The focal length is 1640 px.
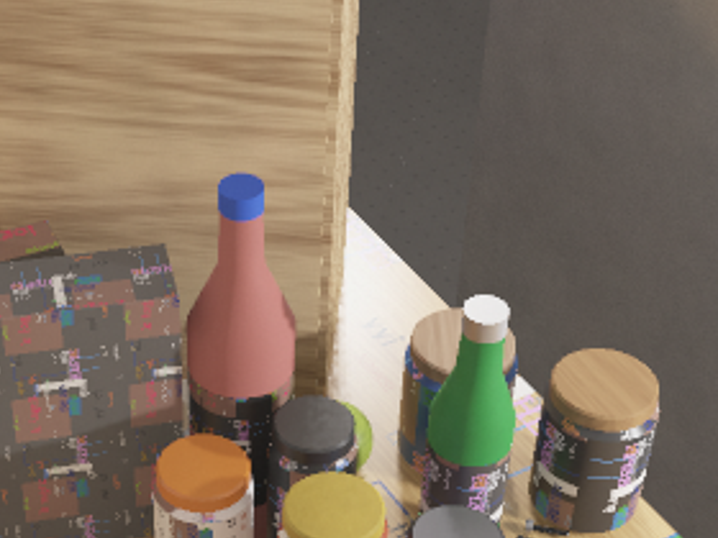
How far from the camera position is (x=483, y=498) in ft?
3.794

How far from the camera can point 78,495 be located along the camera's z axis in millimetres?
1174

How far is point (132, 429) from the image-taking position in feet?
3.762

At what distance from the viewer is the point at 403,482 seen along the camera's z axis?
1.279m

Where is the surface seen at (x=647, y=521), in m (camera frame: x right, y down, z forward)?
(0.219, 0.193, 1.260)

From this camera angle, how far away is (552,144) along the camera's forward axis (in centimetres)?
183.7

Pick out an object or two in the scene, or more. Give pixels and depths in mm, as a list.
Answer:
- bottle [473,418]: 1115 mm
- jar [593,441]: 1181 mm

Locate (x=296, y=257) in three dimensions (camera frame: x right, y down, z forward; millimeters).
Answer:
(-47, -8, 1236)

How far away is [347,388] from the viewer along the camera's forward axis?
1.362 metres

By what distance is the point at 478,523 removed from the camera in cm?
108.2

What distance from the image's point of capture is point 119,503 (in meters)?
1.189
